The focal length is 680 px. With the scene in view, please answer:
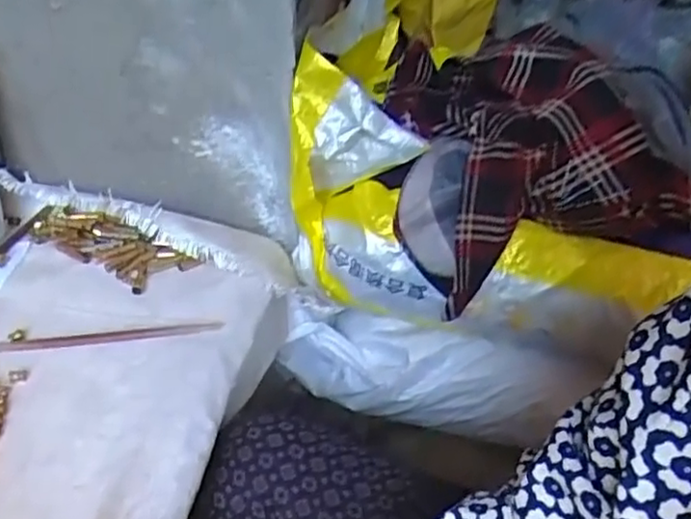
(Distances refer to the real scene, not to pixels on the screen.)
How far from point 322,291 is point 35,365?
280mm

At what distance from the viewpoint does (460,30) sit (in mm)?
2106

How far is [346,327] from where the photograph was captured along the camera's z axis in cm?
70.1

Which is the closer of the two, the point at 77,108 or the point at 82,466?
the point at 82,466

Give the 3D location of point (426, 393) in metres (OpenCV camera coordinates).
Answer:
(0.078, 0.130, 0.665)

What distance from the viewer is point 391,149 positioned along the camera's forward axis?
56.5 cm

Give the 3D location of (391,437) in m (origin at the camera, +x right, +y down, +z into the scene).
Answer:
(0.049, 0.189, 0.727)

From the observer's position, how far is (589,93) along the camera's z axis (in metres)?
0.536

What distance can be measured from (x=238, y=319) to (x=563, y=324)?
272 mm

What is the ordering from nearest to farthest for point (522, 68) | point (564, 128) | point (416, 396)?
point (564, 128) → point (522, 68) → point (416, 396)

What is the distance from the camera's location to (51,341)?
1.705 feet

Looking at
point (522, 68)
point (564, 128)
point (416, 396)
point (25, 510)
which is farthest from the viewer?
point (416, 396)

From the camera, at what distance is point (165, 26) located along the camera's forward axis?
0.516 m

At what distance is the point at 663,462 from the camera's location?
270 millimetres

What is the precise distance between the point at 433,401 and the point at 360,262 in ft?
0.543

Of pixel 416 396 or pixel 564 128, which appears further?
pixel 416 396

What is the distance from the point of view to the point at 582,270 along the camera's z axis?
57.5cm

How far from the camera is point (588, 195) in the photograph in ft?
1.748

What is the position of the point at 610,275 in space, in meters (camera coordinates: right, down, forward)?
(0.220, 0.013, 0.576)

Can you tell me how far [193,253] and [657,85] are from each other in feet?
1.315

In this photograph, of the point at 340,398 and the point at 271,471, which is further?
the point at 340,398

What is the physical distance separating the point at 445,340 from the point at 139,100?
0.356m

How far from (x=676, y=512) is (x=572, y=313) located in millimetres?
319
